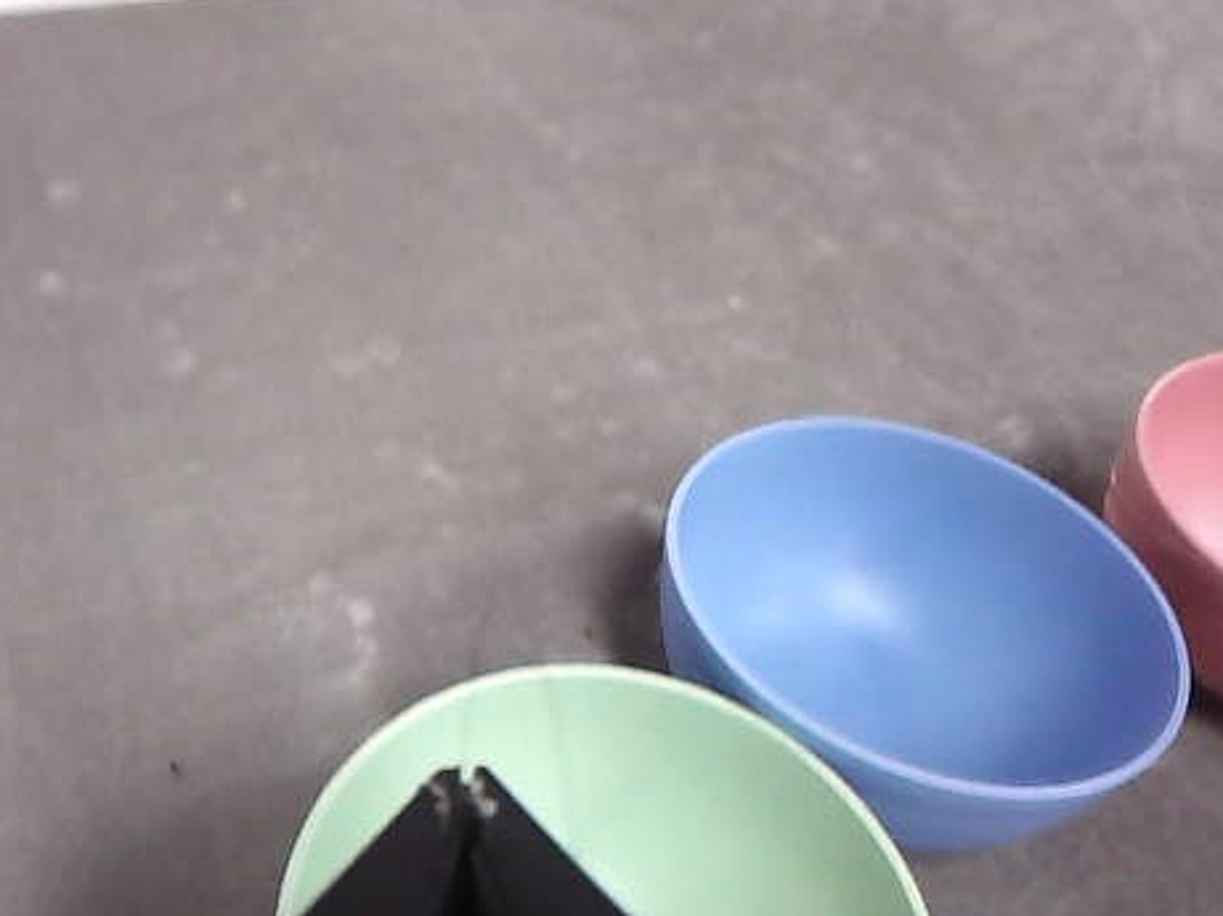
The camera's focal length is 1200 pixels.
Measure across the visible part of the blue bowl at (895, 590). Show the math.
Real span ≈ 14.5 cm
Opposite edges: (703, 457), (1129, 779)
Span in the image = sqrt((1129 - 703)^2 + (779 - 457)^2) = 534 px
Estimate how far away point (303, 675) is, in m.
0.40
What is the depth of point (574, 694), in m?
0.32
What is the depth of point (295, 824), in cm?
36.7
